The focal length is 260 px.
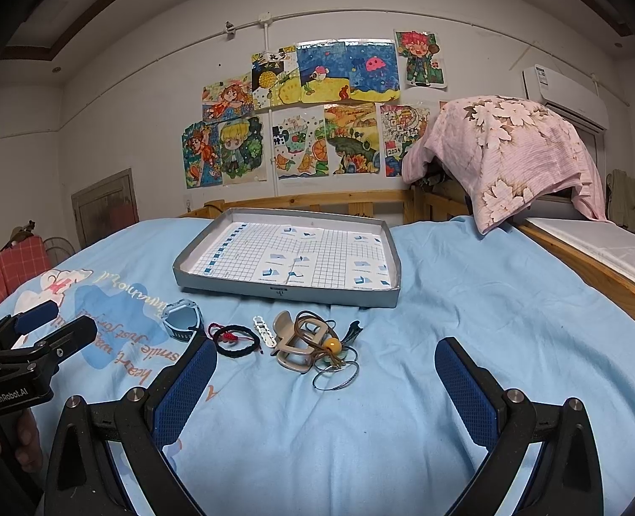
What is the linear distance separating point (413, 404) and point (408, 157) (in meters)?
1.090

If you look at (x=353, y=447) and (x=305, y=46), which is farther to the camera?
(x=305, y=46)

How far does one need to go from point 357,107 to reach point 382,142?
21.6cm

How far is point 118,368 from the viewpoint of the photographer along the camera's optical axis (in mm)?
209

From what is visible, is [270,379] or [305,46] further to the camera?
[305,46]

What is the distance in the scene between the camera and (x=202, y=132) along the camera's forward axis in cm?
121.7

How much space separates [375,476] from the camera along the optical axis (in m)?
0.120

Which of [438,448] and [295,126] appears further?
[295,126]

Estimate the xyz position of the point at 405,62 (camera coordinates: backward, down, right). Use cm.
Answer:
(-98.3, -100.3, 44.0)

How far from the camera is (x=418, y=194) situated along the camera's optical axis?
1116 mm

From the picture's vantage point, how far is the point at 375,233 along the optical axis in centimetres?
52.3

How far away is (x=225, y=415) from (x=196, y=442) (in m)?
0.037

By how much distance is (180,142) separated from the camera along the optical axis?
4.081 feet

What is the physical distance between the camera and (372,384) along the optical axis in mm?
200

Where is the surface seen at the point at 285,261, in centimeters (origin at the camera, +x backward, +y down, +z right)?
(-44.3, 0.6, -5.5)

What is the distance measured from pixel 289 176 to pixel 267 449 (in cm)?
124.9

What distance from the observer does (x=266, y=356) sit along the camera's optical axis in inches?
10.14
